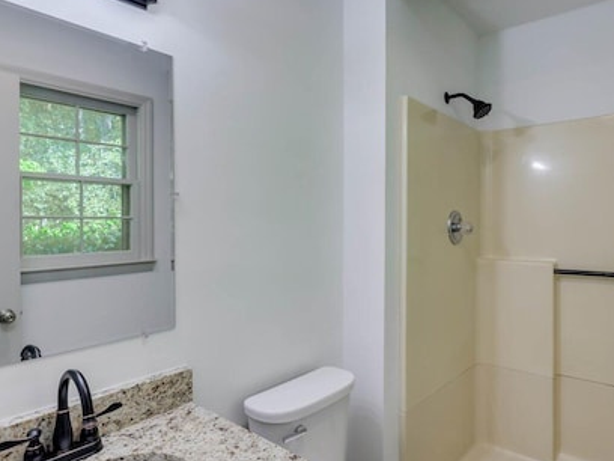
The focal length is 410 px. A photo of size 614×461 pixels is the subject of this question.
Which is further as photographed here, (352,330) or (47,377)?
(352,330)

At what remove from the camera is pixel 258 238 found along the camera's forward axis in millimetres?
1494

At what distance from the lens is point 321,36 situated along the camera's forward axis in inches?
68.0

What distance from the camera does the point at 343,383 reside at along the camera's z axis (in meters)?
1.51

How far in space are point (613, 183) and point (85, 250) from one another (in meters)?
2.24

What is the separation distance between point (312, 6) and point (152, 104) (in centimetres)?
85

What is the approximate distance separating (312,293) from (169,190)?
28.2 inches

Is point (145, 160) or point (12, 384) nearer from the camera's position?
point (12, 384)

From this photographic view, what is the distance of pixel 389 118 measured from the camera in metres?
1.69

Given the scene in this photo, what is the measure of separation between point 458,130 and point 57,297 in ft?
6.16

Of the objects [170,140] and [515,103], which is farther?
[515,103]

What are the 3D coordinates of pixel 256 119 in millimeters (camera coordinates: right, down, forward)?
(-169, -389, 1488)

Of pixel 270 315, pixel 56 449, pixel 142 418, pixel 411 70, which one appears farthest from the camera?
pixel 411 70

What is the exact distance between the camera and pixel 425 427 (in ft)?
6.16

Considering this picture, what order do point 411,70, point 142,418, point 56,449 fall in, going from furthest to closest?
1. point 411,70
2. point 142,418
3. point 56,449

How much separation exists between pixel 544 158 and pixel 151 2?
196 centimetres

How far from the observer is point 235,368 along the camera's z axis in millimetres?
1427

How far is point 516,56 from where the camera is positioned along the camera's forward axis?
223 cm

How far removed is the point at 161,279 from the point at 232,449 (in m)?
0.51

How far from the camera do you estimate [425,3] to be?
1.91 meters

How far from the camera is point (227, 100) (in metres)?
1.41

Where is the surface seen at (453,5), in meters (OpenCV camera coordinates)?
(0.76, -1.15, 2.06)

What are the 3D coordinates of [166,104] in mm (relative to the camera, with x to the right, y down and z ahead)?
(-402, -366, 1258)
